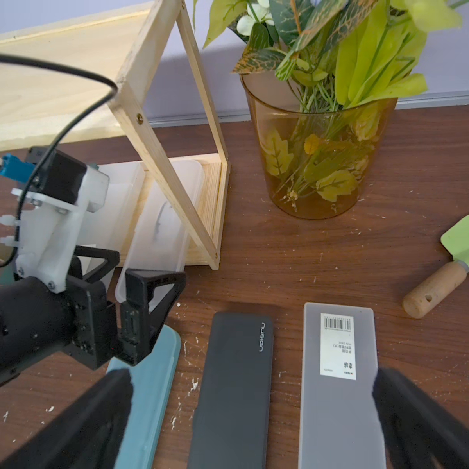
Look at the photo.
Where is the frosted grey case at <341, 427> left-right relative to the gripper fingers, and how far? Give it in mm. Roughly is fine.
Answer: 89 millimetres to the right.
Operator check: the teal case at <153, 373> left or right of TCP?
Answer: Left.
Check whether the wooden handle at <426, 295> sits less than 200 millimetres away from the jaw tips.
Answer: No.
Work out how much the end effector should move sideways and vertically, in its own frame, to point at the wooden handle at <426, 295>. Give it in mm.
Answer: 189 millimetres to the right / 83 millimetres down.
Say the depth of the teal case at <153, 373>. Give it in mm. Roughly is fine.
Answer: 292 millimetres.
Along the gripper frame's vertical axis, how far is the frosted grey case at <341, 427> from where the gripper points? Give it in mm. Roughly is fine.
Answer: 158 millimetres down.
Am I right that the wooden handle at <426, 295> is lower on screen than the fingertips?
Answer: No.
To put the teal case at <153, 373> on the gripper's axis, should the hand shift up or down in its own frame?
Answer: Down.
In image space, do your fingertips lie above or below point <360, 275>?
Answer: Below.
